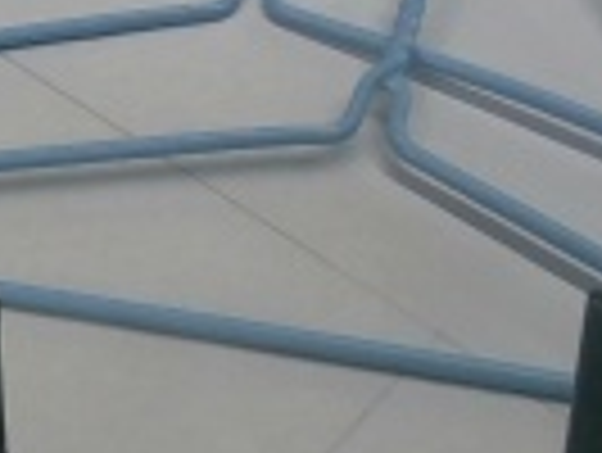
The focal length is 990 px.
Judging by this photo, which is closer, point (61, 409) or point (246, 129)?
point (61, 409)

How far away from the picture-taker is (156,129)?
22.7 cm

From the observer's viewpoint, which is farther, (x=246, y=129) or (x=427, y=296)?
(x=246, y=129)

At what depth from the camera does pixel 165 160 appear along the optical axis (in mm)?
221

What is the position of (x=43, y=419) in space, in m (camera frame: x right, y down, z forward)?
(-0.048, 0.036, 0.177)

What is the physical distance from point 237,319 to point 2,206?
61 mm

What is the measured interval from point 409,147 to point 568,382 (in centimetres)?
6.3

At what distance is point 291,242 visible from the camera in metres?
0.206

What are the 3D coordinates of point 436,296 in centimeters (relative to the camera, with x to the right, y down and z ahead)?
(2.6, 1.4, 19.8)

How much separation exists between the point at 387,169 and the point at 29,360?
0.087 m

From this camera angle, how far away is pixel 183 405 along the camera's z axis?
18.0cm

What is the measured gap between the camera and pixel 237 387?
0.600ft

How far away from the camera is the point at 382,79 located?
235mm

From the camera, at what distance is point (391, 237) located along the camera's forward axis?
20.8cm

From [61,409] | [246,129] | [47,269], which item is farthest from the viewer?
[246,129]

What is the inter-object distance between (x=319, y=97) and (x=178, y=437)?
9.4 centimetres

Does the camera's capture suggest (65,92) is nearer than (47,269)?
No

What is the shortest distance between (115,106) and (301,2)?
0.058 meters

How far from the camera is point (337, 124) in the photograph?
22.5cm

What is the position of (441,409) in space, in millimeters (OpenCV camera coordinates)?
(25, 34, 181)

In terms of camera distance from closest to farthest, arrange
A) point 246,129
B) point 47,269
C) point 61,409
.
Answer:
point 61,409 → point 47,269 → point 246,129

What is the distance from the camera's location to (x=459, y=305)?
0.197 meters

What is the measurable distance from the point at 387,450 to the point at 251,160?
76 millimetres
